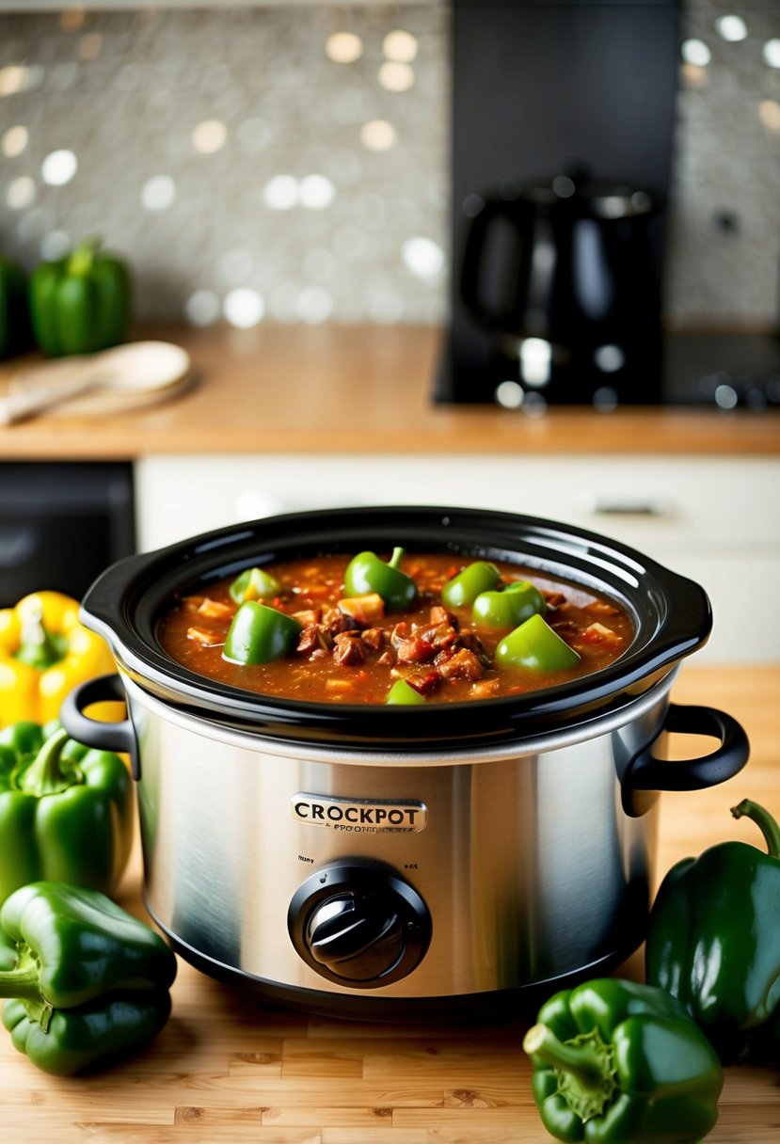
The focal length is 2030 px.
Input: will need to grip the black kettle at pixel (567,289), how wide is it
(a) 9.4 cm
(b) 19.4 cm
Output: b
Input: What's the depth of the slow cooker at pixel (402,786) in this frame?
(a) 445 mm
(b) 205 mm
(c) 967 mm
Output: c
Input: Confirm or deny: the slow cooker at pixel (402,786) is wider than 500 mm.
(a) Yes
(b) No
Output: b
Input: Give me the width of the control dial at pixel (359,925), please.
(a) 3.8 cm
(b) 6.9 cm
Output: b
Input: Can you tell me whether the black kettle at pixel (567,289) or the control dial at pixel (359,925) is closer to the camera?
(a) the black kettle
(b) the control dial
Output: b
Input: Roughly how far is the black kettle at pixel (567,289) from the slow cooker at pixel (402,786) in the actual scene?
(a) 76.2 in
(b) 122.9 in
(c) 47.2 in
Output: c
